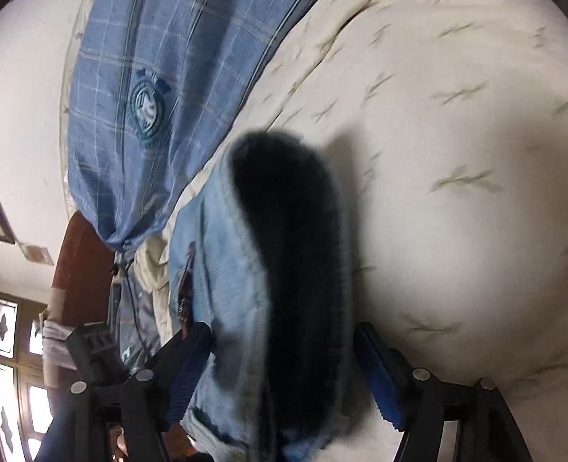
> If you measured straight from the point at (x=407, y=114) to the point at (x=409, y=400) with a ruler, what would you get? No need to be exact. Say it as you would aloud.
one hundred twenty-one millimetres
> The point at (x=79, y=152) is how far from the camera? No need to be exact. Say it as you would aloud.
four hundred sixty-six millimetres
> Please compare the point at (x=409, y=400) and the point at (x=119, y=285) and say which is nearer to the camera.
the point at (x=409, y=400)
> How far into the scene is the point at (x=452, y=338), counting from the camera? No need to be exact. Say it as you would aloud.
sixty-nine millimetres
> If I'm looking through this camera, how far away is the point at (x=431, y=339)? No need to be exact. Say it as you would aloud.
seventy-seven millimetres
